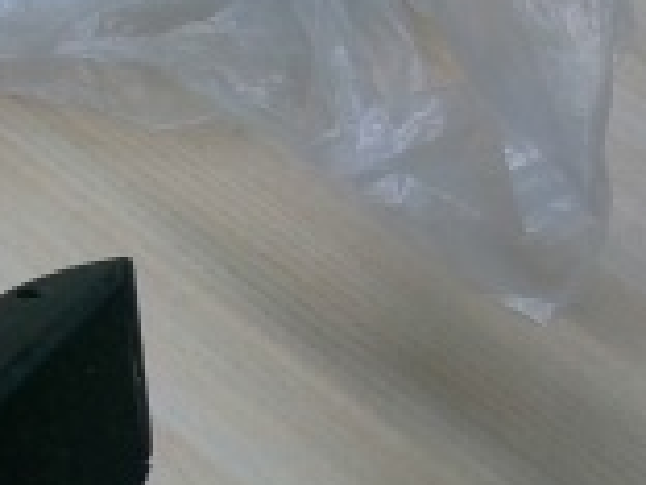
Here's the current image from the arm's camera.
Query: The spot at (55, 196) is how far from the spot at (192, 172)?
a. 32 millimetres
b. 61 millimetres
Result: a
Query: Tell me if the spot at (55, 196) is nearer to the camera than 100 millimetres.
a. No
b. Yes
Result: a
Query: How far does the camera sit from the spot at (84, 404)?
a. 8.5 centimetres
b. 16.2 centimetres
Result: a
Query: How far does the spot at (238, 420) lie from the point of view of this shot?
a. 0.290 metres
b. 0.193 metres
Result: b
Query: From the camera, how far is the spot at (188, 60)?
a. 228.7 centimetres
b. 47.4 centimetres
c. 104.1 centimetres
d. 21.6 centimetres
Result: d
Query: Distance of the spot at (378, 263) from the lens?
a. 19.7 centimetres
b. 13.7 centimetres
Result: a
